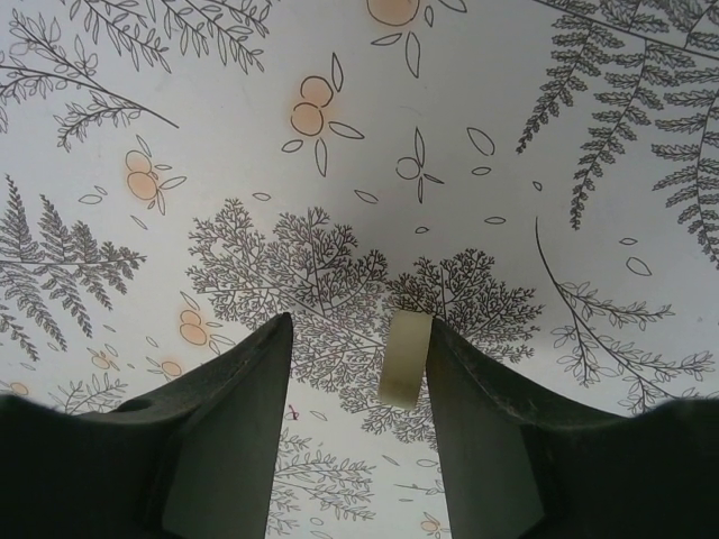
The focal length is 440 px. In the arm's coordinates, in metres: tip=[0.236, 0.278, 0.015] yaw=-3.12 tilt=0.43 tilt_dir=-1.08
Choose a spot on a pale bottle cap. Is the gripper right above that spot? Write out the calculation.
Pale bottle cap: at (404, 357)
Going straight down, the gripper lands at: (359, 316)
Gap right in the picture: about 0.018 m
Gap up in the picture: about 0.000 m
Picture right, in the arm's axes = (cos(yaw), sin(yaw)) = (cos(-3.12), sin(-3.12)) = (-1.000, -0.022)
Picture up, in the arm's axes = (-sin(yaw), cos(yaw)) = (0.022, -1.000)
Move = gap right * picture right + gap up * picture up = 0.018 * (-1.000, -0.022) + 0.000 * (0.022, -1.000) = (-0.018, 0.000) m
Goal = tip + move = (0.236, 0.278) + (-0.018, 0.000) = (0.218, 0.278) m
Distance to move = sqrt((-0.018)^2 + 0.000^2) = 0.018 m
Lined up (within 0.02 m)? 0.018 < 0.02, so yes
